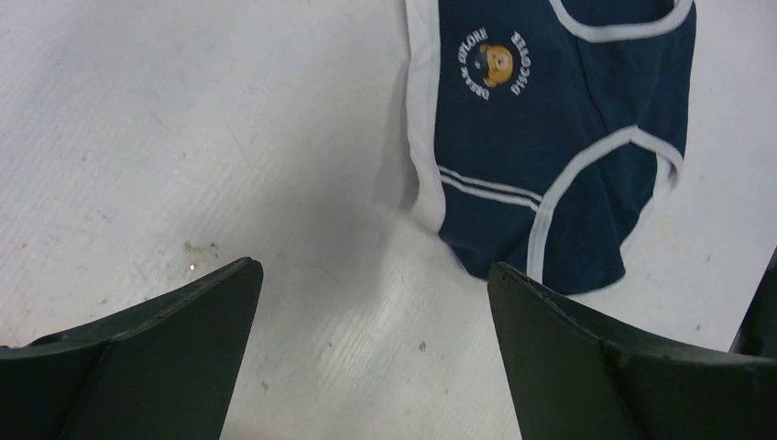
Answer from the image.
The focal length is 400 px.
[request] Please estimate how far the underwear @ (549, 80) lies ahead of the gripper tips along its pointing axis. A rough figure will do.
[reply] 118 mm
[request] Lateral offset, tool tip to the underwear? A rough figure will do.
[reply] 93 mm right
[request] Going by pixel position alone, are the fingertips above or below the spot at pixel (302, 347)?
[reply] above
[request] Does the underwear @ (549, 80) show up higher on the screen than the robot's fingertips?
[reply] yes
